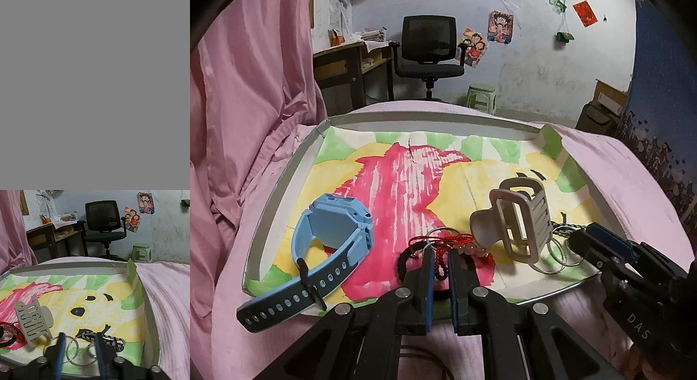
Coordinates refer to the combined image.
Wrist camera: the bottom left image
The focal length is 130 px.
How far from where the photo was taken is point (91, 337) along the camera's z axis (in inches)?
5.71

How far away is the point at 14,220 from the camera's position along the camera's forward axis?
2.217 feet

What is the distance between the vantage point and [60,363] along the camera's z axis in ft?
0.239

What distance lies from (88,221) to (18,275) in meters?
1.560

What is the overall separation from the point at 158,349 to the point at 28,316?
0.139m

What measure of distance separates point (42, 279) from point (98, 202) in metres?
1.697

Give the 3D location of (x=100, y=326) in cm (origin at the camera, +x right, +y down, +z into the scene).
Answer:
(0.9, 5.6, 16.3)

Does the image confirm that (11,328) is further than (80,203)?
No

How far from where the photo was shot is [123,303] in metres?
0.201

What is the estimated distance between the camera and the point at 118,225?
1591 mm

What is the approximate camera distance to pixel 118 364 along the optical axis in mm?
69

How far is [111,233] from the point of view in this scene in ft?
4.863

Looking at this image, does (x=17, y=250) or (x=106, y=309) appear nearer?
(x=106, y=309)

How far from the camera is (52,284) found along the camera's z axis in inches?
10.88

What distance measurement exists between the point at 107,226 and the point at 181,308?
1.675 meters

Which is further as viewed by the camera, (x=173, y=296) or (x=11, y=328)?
(x=173, y=296)

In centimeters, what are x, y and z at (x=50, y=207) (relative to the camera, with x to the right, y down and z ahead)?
(-60.2, -119.9, 153.5)
